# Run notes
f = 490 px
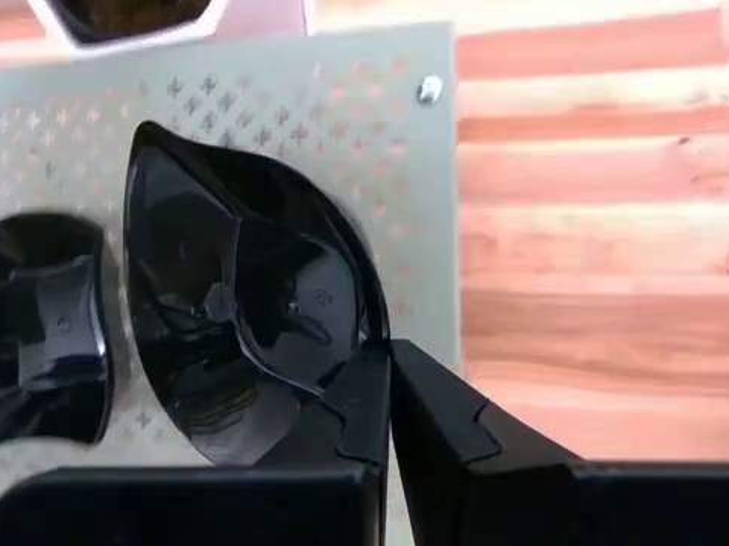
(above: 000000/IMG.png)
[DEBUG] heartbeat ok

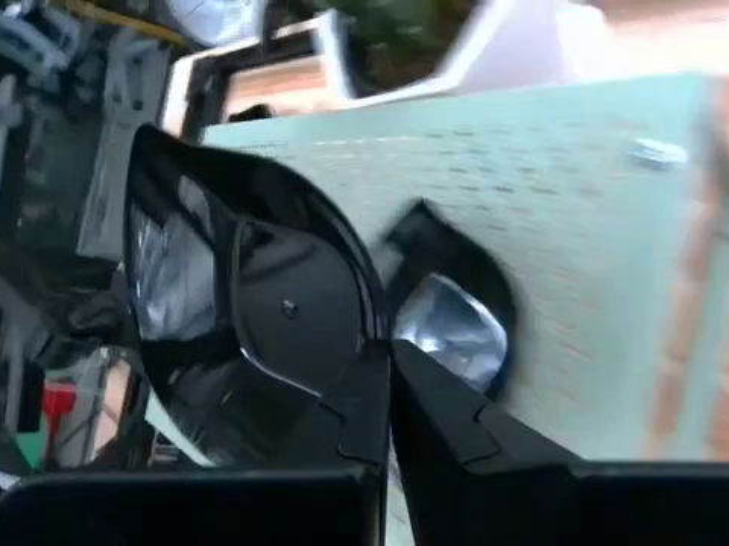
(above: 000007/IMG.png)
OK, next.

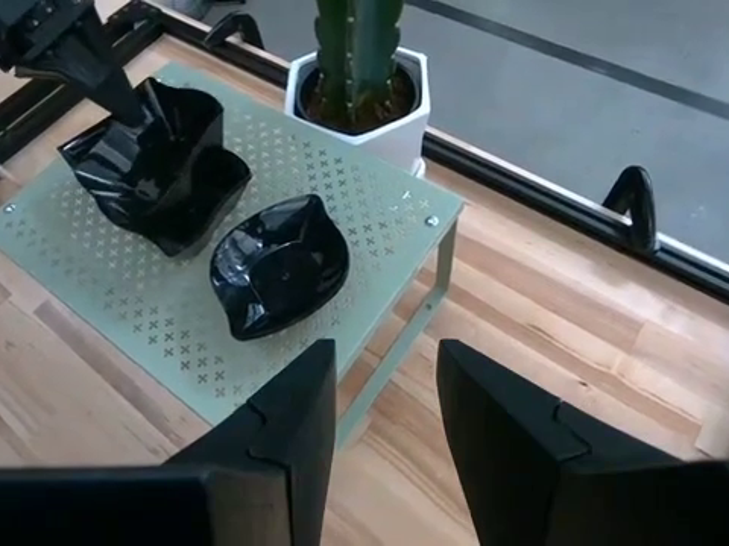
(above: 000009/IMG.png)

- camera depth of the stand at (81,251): 36.7 cm
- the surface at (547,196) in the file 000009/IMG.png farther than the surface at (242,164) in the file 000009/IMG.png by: 18.1 cm
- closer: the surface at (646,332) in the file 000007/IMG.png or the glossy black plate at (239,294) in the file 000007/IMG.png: the glossy black plate at (239,294) in the file 000007/IMG.png
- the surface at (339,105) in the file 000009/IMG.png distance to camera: 43.6 cm
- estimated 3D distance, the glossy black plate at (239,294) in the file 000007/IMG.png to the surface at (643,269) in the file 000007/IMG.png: 12.8 cm
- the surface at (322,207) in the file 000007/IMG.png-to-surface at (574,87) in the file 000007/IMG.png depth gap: 6.2 cm
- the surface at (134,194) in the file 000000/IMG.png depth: 14.5 cm
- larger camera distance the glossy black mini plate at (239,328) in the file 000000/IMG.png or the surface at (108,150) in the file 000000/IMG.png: the surface at (108,150) in the file 000000/IMG.png
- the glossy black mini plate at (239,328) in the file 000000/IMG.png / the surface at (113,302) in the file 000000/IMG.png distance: 10.5 cm
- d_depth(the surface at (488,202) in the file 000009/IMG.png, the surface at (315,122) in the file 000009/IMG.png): 10.4 cm
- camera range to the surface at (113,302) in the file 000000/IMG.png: 20.6 cm
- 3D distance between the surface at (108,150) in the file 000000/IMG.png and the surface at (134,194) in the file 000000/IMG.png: 8.8 cm
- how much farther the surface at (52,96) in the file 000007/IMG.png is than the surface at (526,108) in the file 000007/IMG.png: 246.4 cm
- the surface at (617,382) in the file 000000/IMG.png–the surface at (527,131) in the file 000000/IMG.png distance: 17.5 cm
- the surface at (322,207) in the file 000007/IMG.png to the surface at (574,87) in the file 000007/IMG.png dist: 12.0 cm
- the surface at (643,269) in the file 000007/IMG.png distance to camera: 16.2 cm
